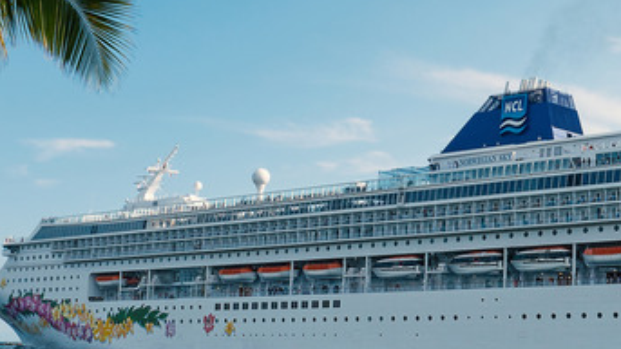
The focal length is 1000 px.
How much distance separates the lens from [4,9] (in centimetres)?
795

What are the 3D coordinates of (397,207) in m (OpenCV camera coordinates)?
(4.12, 1.54, 46.92)

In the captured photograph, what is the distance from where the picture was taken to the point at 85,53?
7.85m

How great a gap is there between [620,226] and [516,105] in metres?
11.7

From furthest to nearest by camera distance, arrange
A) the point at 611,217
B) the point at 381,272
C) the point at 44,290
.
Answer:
the point at 44,290
the point at 381,272
the point at 611,217

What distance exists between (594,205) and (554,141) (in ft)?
17.7

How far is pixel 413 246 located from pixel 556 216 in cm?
751

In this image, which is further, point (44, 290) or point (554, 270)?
point (44, 290)

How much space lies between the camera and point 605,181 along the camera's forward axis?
40.1 meters

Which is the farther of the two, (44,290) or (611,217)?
(44,290)

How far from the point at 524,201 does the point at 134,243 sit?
79.4 ft

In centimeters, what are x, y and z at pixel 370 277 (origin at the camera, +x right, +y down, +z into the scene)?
(284, 483, 4686)

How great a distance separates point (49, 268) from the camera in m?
60.5

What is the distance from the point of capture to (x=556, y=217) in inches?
1608

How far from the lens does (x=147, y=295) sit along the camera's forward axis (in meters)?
56.0

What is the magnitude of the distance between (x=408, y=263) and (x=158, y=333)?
1518 cm

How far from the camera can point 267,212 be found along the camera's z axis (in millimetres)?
52661

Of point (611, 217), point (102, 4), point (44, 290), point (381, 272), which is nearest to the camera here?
point (102, 4)

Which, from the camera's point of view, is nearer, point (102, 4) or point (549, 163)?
point (102, 4)

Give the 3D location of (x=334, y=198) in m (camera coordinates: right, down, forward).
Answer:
(1.23, 1.17, 50.09)

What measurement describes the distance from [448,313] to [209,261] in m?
16.4

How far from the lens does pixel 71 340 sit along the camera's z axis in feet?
191

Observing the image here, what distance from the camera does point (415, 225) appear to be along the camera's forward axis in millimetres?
46280
